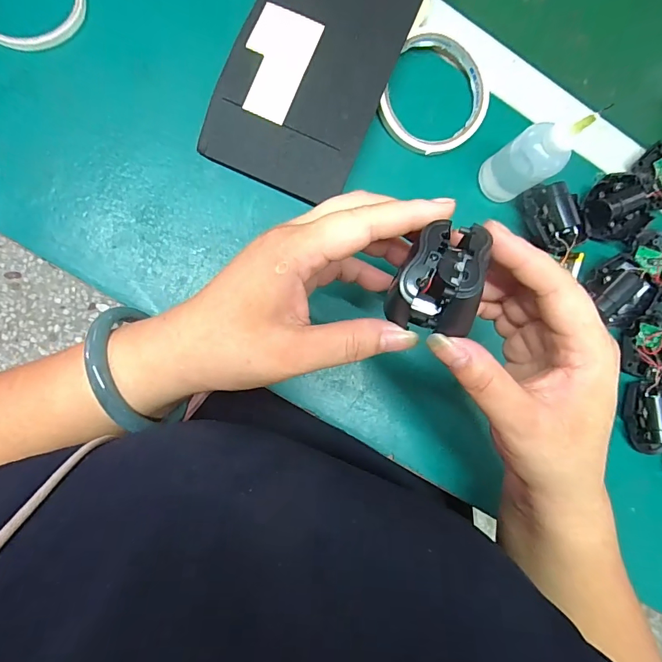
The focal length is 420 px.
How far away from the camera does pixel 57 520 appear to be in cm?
13.8

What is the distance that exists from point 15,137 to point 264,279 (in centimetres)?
25.0

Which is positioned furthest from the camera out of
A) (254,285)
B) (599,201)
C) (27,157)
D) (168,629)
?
(599,201)

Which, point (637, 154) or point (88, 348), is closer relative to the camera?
point (88, 348)

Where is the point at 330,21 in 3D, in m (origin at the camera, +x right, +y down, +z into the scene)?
(-0.001, -0.220, 0.302)

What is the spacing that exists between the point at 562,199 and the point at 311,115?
0.668 feet

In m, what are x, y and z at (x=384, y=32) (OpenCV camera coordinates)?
(0.038, -0.213, 0.303)

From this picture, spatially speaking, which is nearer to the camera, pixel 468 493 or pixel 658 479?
pixel 468 493

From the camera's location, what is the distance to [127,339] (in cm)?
20.5

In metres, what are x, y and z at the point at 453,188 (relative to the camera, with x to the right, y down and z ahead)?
(0.100, -0.117, 0.347)

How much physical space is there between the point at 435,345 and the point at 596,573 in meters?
0.165

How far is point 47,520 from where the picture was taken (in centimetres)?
13.7

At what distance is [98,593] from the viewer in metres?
0.122

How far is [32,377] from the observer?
0.209 metres

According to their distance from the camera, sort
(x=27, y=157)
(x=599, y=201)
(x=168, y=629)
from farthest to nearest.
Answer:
1. (x=599, y=201)
2. (x=27, y=157)
3. (x=168, y=629)

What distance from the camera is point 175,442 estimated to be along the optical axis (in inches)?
6.94

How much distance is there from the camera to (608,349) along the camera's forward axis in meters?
0.197

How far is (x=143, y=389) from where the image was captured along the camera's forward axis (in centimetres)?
20.5

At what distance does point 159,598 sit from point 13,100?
1.124 feet

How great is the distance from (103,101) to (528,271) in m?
0.314

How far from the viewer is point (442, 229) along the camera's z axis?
19.0 centimetres

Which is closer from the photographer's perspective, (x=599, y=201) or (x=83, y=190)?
(x=83, y=190)

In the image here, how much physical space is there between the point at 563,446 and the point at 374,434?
155 millimetres
